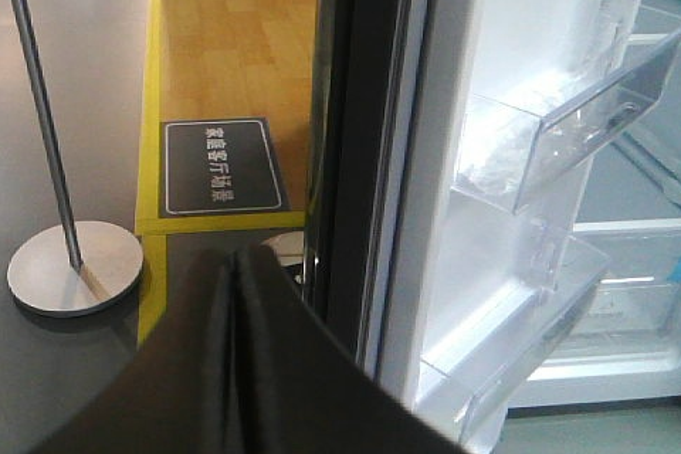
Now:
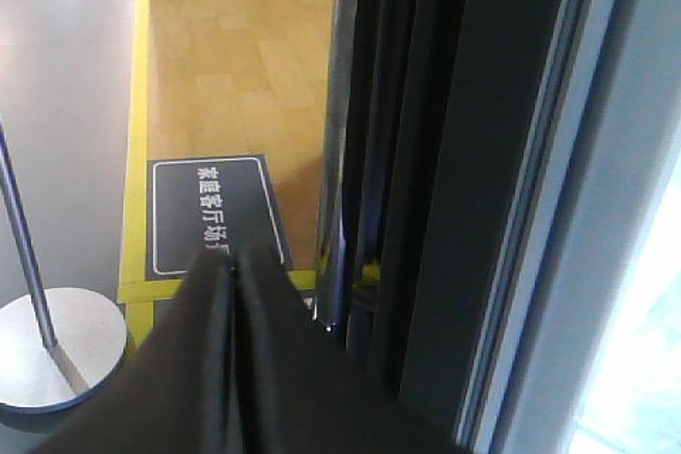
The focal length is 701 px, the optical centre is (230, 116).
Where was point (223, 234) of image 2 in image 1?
[228, 182]
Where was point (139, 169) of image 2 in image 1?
[153, 129]
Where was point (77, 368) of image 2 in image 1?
[100, 282]
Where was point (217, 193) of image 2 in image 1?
[223, 149]
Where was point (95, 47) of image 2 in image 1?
[111, 26]
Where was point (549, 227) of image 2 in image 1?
[425, 35]
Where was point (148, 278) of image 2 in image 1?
[161, 216]
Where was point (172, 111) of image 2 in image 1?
[182, 81]
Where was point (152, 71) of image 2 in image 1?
[164, 47]
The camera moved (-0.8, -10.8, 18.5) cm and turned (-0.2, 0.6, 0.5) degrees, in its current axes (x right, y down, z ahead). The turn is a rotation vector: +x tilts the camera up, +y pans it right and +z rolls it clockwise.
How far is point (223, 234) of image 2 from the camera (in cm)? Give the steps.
In image 1: (228, 182)
Lens distortion: small
Without the rotation = (228, 182) rotated by (0.2, -0.6, -0.5) degrees = (221, 180)
Shift in y = 180 - 234 = -54 px
Pixels from centre = 180 - 116 = 64 px
Depth = (focal length * move down - pixels from centre * move ahead) / shift = (701 * (-10.8) - 64 * 18.5) / (-54) = (-7570.8 - 1184) / (-54) = -8754.8 / (-54) = 162.1 cm
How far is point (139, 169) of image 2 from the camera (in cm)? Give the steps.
In image 1: (153, 129)
Lens distortion: small
Without the rotation = (153, 129) rotated by (0.2, -0.6, -0.5) degrees = (146, 127)
Shift in y = 127 - 169 = -42 px
Pixels from centre = 127 - 116 = 11 px
Depth = (focal length * move down - pixels from centre * move ahead) / shift = (701 * (-10.8) - 11 * 18.5) / (-42) = (-7570.8 - 203.5) / (-42) = -7774.3 / (-42) = 185.1 cm
